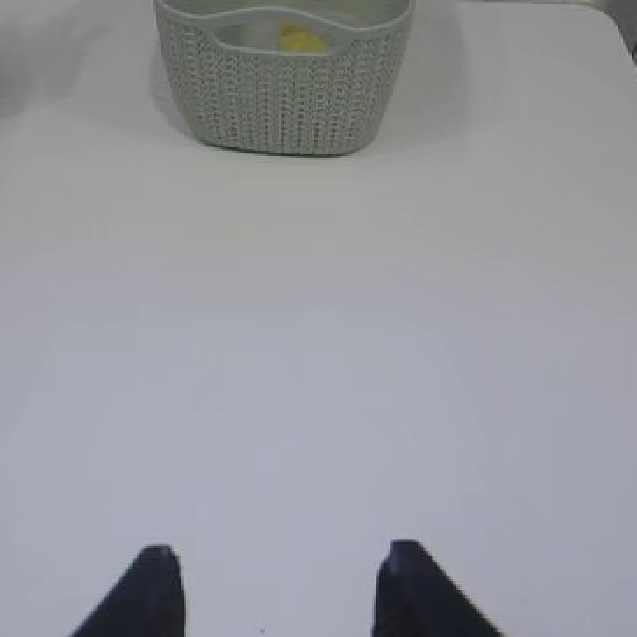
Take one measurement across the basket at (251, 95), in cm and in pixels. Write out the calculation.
Physical span ≈ 13.5 cm
Opposite edges: (169, 78), (395, 78)
Apparent span = 395 − 169 = 226 px
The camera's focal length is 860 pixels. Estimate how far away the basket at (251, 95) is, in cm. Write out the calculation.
Depth = focal length × physical span / apparent span = 860 × 13.5 / 226 = 51.4 cm
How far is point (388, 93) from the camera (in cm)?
52.0
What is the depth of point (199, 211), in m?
0.51
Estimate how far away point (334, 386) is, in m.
0.42
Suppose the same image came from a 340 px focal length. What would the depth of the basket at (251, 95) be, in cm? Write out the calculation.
Depth = focal length × physical span / apparent span = 340 × 13.5 / 226 = 20.3 cm
